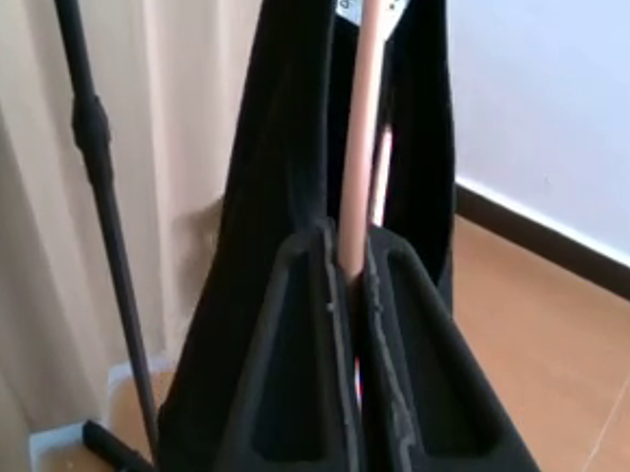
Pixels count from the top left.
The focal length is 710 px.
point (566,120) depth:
1.49 meters.
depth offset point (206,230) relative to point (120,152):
0.34 meters.
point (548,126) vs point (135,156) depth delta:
0.48 meters.
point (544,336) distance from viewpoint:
1.54 meters.
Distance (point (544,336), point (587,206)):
0.30 meters.
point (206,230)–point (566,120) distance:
0.78 meters.
